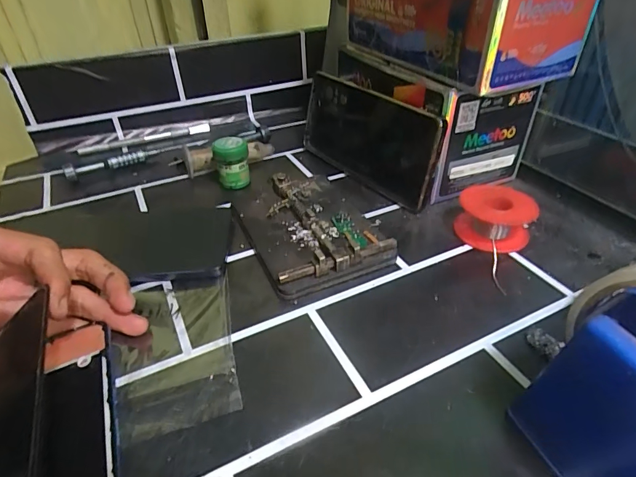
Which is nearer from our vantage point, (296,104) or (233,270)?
(233,270)

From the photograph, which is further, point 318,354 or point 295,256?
point 295,256

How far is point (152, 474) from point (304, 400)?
0.075 meters

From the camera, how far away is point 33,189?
0.400 meters

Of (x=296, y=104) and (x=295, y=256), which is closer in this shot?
(x=295, y=256)

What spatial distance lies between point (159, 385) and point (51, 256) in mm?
89

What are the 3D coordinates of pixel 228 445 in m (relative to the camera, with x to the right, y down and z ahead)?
(-0.042, 0.096, 0.191)

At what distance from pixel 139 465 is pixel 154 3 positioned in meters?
0.861

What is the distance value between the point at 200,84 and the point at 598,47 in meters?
0.373

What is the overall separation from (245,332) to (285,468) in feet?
0.267

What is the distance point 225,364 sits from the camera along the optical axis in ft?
0.724

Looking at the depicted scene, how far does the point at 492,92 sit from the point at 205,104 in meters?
0.320

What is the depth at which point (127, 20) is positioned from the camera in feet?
2.783

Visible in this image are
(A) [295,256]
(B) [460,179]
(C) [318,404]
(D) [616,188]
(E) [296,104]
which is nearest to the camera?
(C) [318,404]

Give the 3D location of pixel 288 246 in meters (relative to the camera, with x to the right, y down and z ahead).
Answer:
(-0.022, 0.006, 0.299)

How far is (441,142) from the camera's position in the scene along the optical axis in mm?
311

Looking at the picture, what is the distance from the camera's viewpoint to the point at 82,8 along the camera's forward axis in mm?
824

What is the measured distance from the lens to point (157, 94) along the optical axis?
452mm

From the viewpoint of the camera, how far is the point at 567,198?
35.0cm

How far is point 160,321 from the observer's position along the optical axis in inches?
9.99

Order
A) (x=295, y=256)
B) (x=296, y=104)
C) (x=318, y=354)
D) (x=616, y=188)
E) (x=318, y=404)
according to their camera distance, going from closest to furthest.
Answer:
1. (x=318, y=404)
2. (x=318, y=354)
3. (x=295, y=256)
4. (x=616, y=188)
5. (x=296, y=104)

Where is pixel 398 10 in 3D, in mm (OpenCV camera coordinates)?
(64, -183, 330)

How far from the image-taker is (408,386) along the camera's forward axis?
8.45 inches
